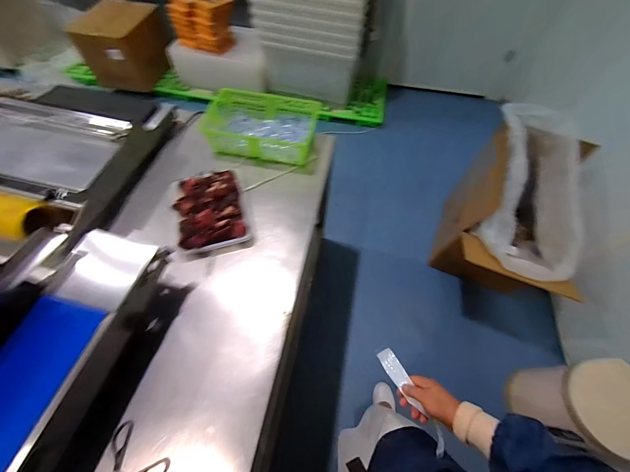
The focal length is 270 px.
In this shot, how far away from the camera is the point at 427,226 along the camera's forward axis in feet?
4.288

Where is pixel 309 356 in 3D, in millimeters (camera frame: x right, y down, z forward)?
(-23, 523, 1175)

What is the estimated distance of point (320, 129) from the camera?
6.308 ft

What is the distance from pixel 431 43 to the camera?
1.824 metres

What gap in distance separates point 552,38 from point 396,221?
1.493 meters

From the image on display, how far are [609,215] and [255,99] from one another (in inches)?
62.91

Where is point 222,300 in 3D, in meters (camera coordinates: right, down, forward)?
(-0.226, 0.158, 0.661)

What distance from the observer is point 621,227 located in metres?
1.165

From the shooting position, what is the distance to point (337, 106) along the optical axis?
1890 millimetres

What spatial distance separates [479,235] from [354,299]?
1.999 feet

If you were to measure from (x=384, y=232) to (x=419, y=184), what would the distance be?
0.918 ft

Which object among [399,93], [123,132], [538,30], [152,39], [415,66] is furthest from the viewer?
[399,93]

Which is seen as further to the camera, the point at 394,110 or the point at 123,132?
the point at 394,110

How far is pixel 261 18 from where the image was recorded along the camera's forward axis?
4.956 ft

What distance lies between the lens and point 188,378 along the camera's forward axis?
1.897 feet

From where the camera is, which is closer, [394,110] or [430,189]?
[430,189]

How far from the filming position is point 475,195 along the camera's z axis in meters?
1.132

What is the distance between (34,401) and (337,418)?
3.278ft

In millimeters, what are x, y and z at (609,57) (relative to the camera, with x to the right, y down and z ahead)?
(1404, -851, 1293)

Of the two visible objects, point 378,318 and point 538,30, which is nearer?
point 378,318

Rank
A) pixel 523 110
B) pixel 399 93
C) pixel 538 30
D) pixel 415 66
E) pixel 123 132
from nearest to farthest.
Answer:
1. pixel 123 132
2. pixel 523 110
3. pixel 538 30
4. pixel 415 66
5. pixel 399 93

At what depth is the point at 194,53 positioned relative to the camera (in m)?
1.822

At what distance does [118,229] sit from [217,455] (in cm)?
62.7
